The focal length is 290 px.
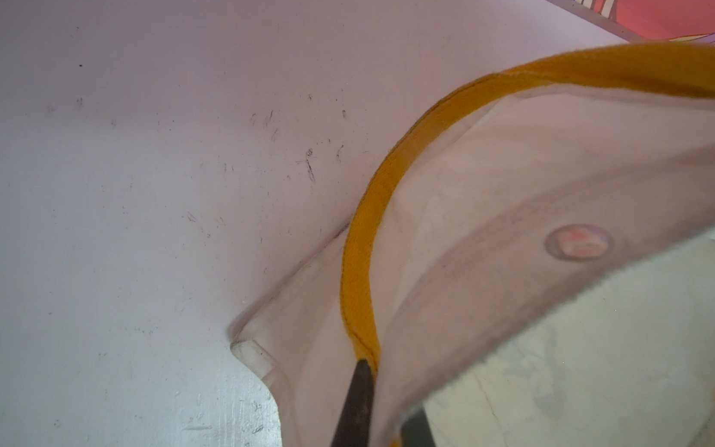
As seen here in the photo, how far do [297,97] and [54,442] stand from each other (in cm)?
25.3

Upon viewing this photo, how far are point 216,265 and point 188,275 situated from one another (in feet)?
0.059

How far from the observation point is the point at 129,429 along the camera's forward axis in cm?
19.5

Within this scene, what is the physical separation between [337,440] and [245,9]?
25.3 cm

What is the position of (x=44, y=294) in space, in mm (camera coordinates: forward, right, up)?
(178, -180, -38)

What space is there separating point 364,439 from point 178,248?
183 millimetres

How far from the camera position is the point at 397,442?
0.066 meters

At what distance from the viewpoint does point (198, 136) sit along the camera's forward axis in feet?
0.667

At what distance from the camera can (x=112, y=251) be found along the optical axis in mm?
188

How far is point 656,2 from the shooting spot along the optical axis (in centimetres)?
36.9

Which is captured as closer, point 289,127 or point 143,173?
point 143,173

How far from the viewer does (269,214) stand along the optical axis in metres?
0.220

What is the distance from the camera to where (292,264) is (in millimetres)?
227

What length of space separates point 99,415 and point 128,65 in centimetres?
20.5

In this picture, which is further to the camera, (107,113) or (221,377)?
(221,377)

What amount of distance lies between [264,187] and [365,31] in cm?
15.4

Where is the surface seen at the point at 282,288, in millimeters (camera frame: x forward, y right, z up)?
(223, -56, -45)

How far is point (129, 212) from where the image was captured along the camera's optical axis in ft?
0.626

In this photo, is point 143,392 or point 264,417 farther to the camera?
point 264,417

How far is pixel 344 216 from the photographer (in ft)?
0.791

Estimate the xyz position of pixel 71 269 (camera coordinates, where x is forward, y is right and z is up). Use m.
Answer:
(0.182, -0.169, -0.025)
